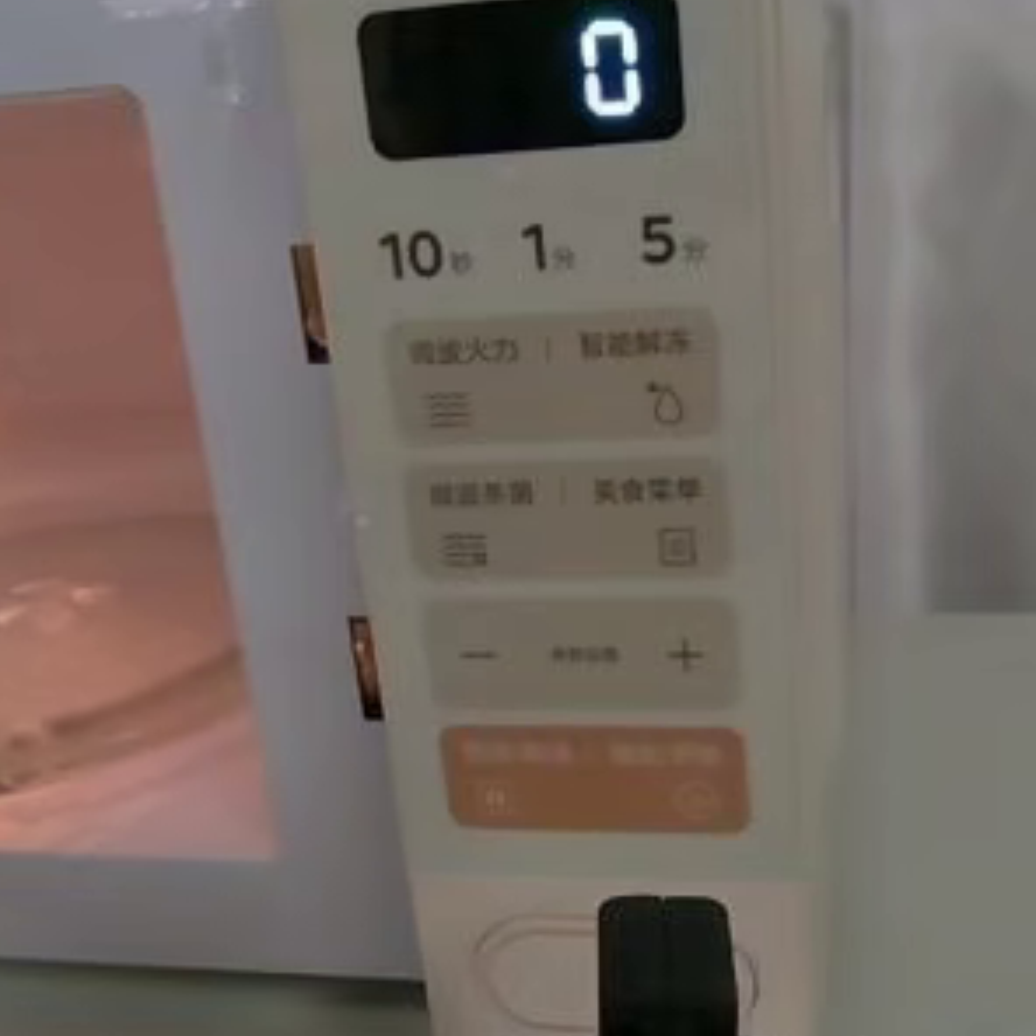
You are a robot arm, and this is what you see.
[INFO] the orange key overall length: 2.3 inches
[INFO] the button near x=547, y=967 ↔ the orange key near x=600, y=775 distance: 1.9 inches
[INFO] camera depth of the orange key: 10.2 inches
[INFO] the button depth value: 10.9 inches
